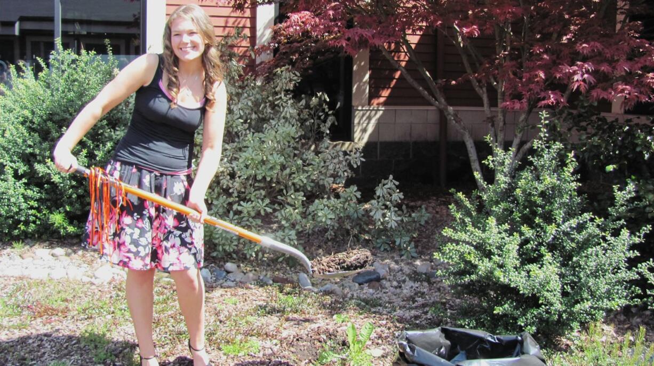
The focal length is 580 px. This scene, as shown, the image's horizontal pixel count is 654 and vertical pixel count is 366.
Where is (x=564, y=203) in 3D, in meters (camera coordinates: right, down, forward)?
(1.34, 0.11, 3.29)

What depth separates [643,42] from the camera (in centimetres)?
407

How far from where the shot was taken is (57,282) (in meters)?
4.21

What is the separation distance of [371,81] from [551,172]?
15.3 ft

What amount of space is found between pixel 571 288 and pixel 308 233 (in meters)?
2.63

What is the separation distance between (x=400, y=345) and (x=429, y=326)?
1.08 m

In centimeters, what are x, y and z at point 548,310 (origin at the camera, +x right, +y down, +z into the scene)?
(116, 67, 307)

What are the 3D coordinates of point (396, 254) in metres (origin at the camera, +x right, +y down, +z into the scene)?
(0.61, 0.63, 5.16)

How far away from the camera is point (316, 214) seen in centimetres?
493

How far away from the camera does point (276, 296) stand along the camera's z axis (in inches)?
157

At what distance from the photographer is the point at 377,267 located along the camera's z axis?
4820 millimetres

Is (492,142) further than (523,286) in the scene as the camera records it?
Yes

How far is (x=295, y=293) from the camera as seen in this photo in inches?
161

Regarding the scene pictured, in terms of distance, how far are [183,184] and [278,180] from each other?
2405 mm

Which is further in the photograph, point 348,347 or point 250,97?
point 250,97

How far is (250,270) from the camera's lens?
185 inches

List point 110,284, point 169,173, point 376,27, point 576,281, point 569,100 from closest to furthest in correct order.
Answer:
1. point 169,173
2. point 576,281
3. point 110,284
4. point 376,27
5. point 569,100

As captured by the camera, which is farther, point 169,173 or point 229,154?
point 229,154

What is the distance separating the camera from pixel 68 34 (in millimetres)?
6766

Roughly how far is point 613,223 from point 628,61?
1432 millimetres

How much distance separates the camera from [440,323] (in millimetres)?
3523

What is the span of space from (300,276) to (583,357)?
6.94ft

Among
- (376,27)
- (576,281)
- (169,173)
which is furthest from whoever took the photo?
(376,27)
